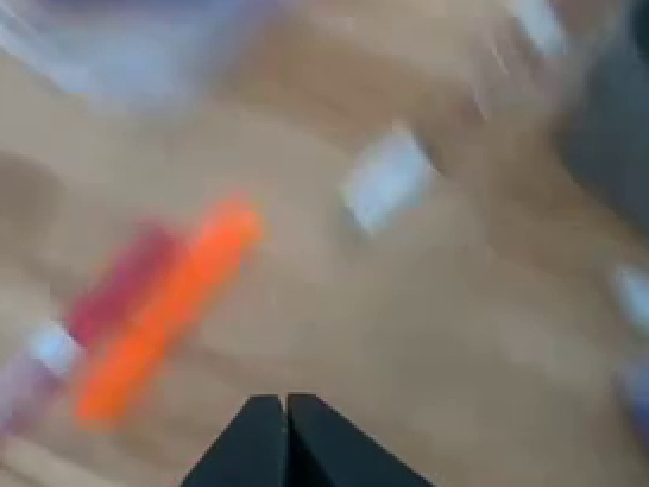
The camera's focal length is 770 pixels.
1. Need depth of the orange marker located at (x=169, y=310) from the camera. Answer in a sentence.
Its depth is about 0.249 m.
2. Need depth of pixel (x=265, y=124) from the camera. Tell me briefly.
Roughly 0.264 m.
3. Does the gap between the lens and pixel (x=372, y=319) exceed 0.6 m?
No
